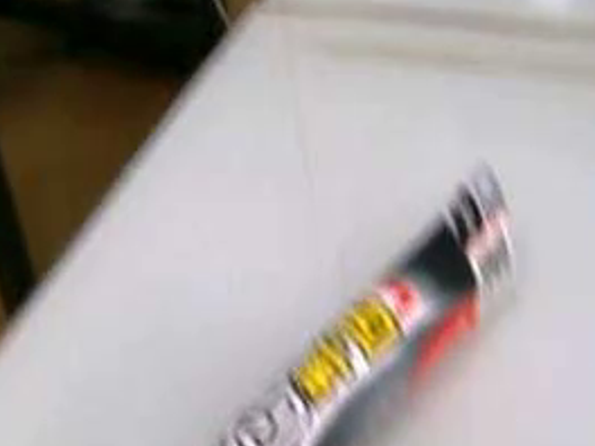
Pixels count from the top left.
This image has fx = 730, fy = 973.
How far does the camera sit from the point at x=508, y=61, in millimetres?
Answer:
391mm.
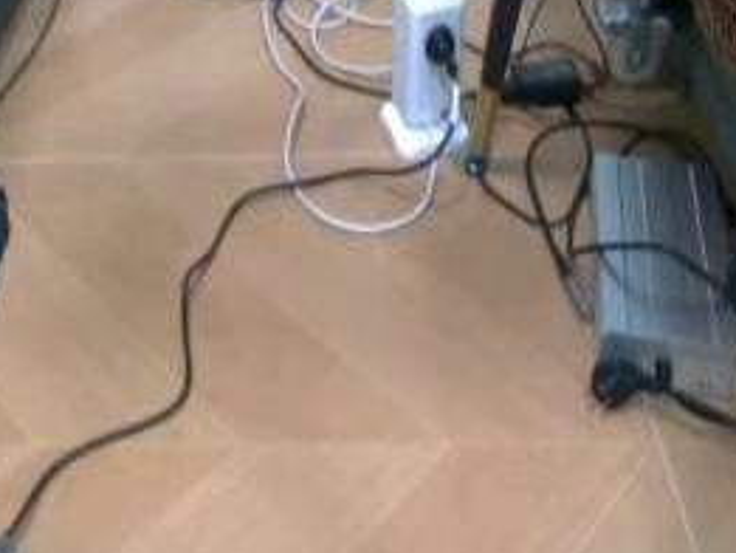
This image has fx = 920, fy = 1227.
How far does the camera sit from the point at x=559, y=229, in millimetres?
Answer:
1097mm.
